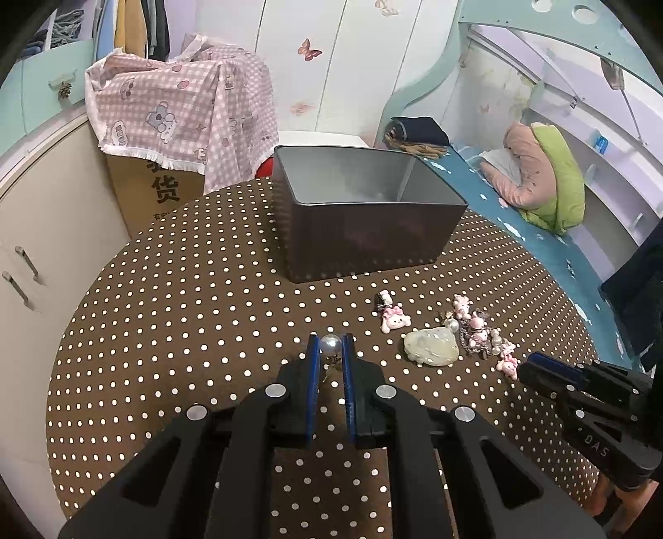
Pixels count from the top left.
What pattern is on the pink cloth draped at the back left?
Gingham check with cartoon animals

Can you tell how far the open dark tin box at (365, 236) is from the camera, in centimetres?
17.4 centimeters

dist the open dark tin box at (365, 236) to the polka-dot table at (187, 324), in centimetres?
13.6 centimeters

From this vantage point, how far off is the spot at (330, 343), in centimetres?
12.4 centimeters

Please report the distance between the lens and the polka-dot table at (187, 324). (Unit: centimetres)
15.0 centimeters

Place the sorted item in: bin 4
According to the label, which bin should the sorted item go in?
Bin 4

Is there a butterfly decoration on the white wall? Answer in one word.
Yes

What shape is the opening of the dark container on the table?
Rectangular with rounded corners

